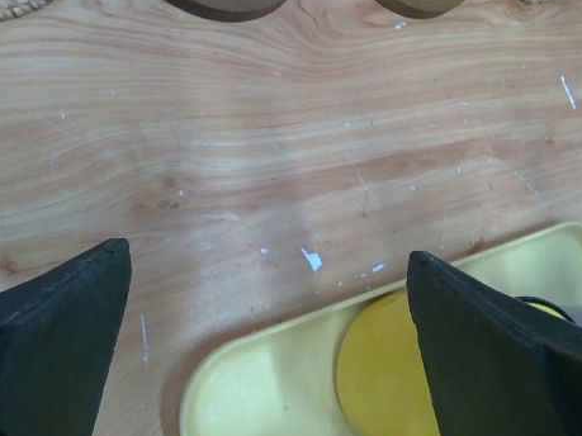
In this image, the depth of pixel (84, 17) is roughly 22.3 cm.
In this photo, of pixel (402, 31) and pixel (161, 380), the one closer to the camera is pixel (161, 380).
In this photo, of pixel (453, 373) and pixel (249, 39), the one closer to the camera is pixel (453, 373).
